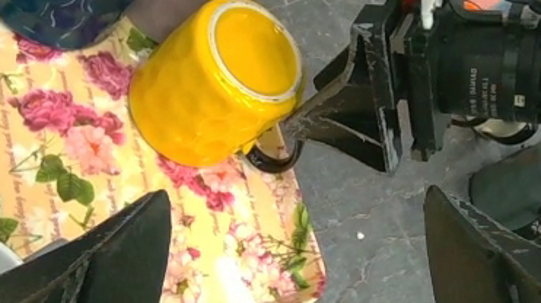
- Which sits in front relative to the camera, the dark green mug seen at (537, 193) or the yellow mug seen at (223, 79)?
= yellow mug
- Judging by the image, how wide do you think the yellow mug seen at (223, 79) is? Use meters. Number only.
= 0.080
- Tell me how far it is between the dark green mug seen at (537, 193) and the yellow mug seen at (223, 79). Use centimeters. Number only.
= 33.8
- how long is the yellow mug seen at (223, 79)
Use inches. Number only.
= 4.4
